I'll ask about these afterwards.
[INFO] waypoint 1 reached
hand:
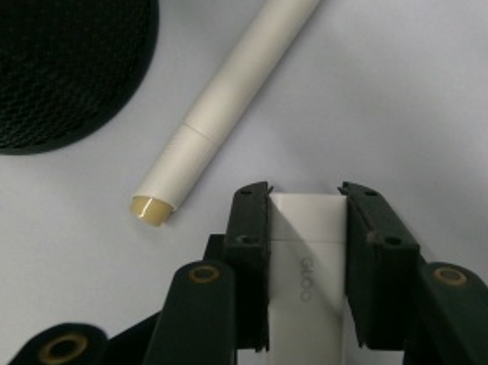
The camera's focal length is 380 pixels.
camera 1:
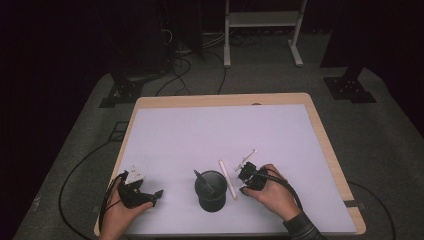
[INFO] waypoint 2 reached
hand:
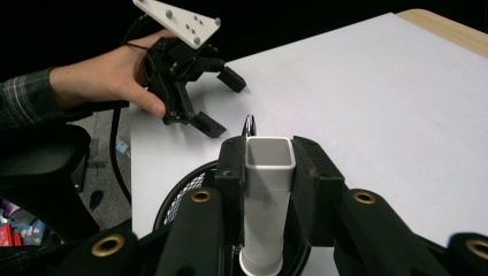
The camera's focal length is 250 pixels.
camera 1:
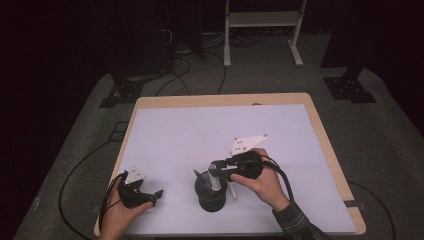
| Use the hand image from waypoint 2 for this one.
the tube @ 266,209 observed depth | 9.7 cm |
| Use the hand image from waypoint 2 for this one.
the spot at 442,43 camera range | 39.2 cm |
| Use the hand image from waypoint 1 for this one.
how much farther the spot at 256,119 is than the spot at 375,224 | 3.9 cm |
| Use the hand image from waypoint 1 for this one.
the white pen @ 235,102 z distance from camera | 10.6 cm |
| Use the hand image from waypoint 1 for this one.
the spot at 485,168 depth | 10.6 cm |
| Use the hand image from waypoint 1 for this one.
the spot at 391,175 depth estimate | 10.8 cm |
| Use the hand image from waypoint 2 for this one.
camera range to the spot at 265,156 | 10.2 cm |
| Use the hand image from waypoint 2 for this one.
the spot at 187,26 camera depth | 25.9 cm |
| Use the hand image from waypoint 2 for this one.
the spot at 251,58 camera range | 44.7 cm |
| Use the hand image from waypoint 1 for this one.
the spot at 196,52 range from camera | 11.7 cm |
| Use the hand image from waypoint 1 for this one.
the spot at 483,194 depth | 10.5 cm |
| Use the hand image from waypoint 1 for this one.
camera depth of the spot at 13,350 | 11.5 cm |
